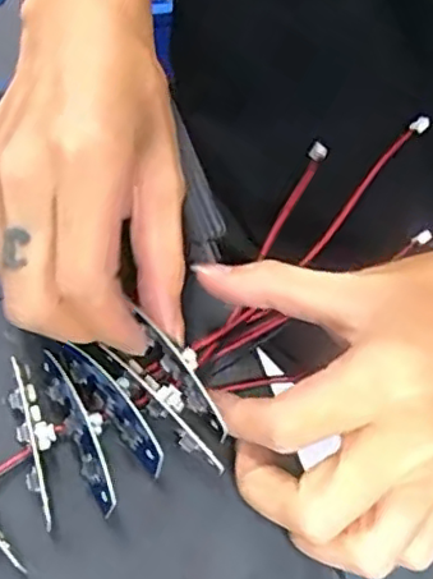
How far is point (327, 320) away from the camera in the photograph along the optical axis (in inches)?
10.65

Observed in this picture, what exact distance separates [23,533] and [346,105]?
0.249 meters

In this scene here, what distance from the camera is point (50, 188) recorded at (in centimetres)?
22.4

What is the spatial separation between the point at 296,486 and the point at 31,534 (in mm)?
101

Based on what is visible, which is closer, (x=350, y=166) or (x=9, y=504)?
(x=9, y=504)

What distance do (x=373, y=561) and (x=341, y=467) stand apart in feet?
0.102

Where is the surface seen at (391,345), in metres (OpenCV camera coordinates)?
(0.055, 0.017, 0.239)

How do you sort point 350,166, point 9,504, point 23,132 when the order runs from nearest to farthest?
point 23,132
point 9,504
point 350,166

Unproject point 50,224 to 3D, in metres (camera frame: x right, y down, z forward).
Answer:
(-0.054, -0.021, 0.227)

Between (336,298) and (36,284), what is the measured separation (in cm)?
11.0

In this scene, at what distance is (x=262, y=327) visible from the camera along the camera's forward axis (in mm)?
300

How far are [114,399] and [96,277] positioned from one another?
0.065m

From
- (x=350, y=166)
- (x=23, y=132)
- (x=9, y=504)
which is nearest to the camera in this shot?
(x=23, y=132)

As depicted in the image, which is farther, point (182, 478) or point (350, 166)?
point (350, 166)

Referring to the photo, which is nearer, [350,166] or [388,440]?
[388,440]

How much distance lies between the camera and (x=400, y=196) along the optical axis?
35.2 cm

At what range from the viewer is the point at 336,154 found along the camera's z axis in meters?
0.375

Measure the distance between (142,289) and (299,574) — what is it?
116 mm

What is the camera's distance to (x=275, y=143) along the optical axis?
0.384 m

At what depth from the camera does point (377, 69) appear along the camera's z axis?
0.351 meters

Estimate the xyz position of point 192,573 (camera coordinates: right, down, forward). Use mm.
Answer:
(-9, 100, 262)

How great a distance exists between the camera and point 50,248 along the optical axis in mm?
229

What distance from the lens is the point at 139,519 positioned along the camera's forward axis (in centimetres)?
26.7
